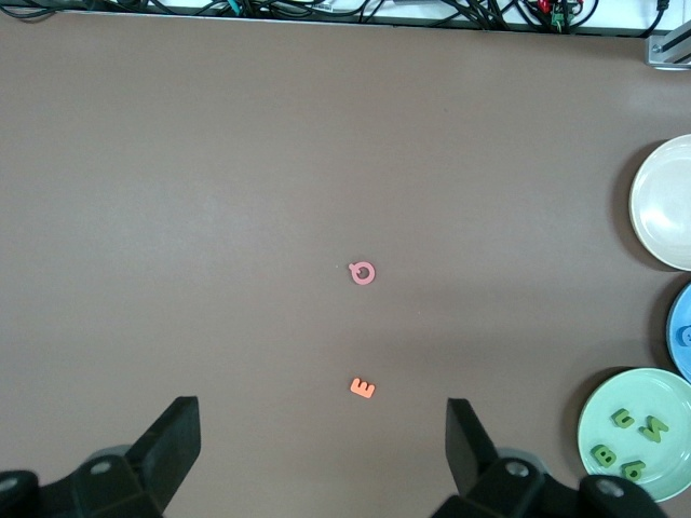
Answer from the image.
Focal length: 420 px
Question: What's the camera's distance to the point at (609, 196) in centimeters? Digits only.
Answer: 62.1

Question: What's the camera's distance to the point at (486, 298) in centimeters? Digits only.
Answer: 61.6

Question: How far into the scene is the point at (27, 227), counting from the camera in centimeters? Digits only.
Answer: 58.7

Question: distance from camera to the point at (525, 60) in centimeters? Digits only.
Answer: 61.3

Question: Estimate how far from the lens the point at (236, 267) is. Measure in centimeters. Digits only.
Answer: 60.1

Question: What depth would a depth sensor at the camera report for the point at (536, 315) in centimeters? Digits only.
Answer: 62.0

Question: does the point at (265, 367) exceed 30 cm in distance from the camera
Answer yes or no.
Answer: Yes

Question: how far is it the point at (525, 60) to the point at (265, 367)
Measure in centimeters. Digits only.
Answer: 59.0

